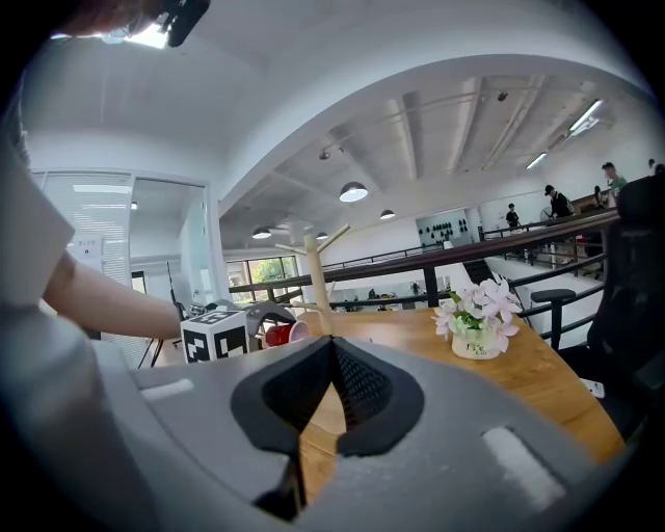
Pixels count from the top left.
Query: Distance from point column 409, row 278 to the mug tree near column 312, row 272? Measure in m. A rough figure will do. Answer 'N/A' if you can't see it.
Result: Approximately 6.6m.
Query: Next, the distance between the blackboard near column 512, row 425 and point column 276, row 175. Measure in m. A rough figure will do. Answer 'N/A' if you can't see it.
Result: N/A
